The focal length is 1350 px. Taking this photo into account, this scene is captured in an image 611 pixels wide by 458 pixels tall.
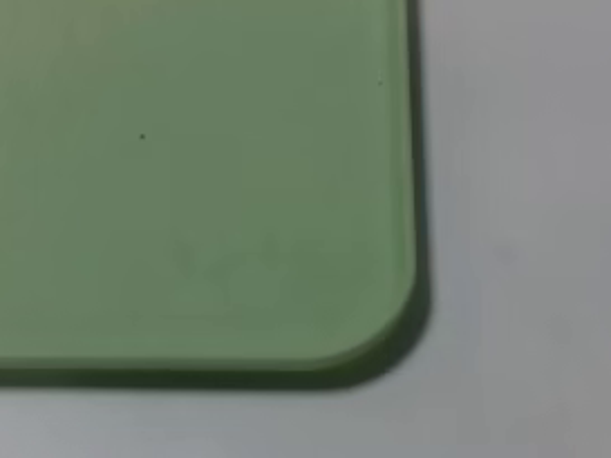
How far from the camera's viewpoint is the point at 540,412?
1.224ft

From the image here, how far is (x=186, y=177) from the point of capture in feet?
1.355

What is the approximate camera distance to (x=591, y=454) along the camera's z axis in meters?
0.367

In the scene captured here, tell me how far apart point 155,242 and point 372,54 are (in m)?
0.098

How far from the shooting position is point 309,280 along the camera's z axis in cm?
39.2

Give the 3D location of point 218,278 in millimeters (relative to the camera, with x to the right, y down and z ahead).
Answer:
(-25, 14, 393)

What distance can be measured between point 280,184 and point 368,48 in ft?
0.198

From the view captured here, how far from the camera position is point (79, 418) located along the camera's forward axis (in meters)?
0.372

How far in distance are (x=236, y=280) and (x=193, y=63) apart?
0.083 m

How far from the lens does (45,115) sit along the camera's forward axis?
0.426 metres

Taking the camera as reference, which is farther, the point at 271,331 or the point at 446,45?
the point at 446,45

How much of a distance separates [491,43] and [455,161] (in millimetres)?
49

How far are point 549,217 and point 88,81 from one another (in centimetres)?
15.1

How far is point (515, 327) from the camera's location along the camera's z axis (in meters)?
0.388

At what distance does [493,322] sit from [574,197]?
0.051 m

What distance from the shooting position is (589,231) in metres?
0.406

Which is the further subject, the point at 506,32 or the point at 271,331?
the point at 506,32

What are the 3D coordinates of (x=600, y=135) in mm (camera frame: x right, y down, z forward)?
(91, -29, 425)

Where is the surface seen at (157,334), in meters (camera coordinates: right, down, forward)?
(-0.042, 0.030, 0.382)

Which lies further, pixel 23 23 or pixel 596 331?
pixel 23 23

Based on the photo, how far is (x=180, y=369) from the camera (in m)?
0.378
